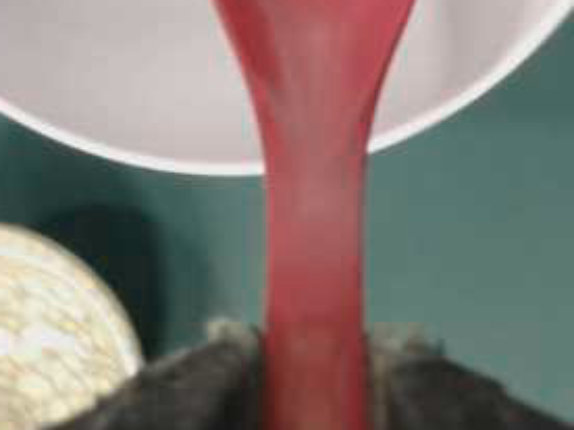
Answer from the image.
<question>Any idea how far the surface at (281, 117) is from the handle at pixel (310, 416)?
1. 1 cm 2. 2 cm 3. 4 cm</question>
<answer>3.</answer>
<question>Need depth of the handle at pixel (310, 416) from the camera.
1. 10 cm 2. 16 cm</question>
<answer>2.</answer>
<question>Judging by depth only, is the surface at (479, 7) nearer to the viewer than the surface at (196, 306)?
1. No 2. Yes</question>
<answer>2.</answer>
